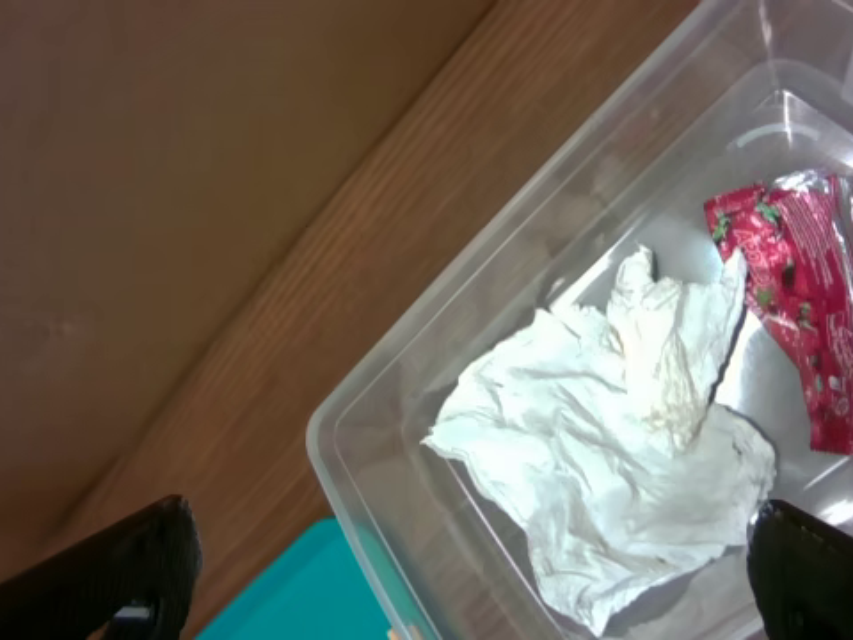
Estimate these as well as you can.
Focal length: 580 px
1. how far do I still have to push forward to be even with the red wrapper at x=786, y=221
It's 20.4 cm.
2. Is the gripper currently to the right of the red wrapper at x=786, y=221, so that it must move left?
no
